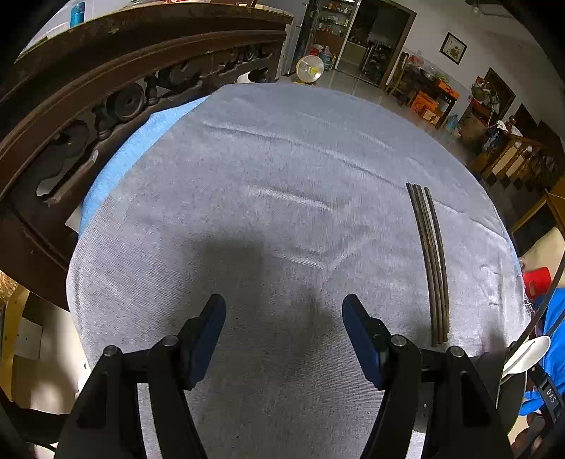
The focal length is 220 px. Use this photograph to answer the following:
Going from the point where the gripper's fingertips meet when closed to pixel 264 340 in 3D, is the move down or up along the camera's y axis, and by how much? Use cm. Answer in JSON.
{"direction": "down", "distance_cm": 3.7}

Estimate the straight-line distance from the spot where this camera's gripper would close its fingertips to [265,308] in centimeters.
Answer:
3.6

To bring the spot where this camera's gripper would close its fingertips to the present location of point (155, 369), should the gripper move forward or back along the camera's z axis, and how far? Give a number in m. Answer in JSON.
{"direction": "back", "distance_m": 0.074}

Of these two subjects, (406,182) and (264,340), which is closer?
(264,340)

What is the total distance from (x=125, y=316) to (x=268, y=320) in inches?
4.54

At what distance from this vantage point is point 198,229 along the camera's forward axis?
0.598ft

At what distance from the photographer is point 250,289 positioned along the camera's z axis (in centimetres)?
16.6

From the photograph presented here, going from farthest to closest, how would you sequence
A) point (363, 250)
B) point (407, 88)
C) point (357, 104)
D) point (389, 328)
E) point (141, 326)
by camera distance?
point (407, 88) > point (357, 104) > point (363, 250) > point (389, 328) > point (141, 326)

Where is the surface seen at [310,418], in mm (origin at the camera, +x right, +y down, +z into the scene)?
(21, 130, 120)

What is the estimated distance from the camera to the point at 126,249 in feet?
0.512

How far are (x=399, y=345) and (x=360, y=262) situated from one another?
0.437 ft

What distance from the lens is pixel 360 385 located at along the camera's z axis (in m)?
0.139

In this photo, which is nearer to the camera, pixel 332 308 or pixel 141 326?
pixel 141 326

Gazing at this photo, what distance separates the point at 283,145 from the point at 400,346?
26.7 cm

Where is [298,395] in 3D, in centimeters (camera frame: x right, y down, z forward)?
(1.2, 11.1, 12.9)

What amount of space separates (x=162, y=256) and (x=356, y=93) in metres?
3.298

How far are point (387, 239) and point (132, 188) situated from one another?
0.285 m

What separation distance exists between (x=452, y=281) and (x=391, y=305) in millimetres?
120

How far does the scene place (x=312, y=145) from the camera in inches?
11.19

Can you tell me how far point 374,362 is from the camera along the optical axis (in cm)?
6.8

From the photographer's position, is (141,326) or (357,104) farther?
(357,104)

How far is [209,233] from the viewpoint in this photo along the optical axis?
0.183m

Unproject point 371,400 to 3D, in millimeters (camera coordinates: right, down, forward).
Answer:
(74, 130, 133)

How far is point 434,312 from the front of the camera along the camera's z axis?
0.604ft

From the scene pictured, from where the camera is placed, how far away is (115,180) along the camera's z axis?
0.187 m

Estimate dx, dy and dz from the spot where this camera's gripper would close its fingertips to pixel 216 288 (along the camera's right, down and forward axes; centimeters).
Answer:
(-5.0, 0.1, 3.0)

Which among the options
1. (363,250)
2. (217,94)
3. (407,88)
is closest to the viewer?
(363,250)
